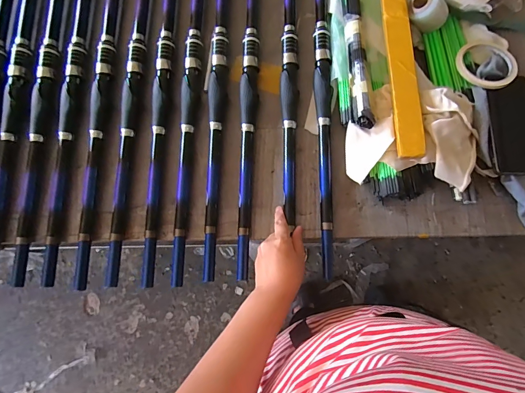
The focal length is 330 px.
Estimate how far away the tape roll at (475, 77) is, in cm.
53.6
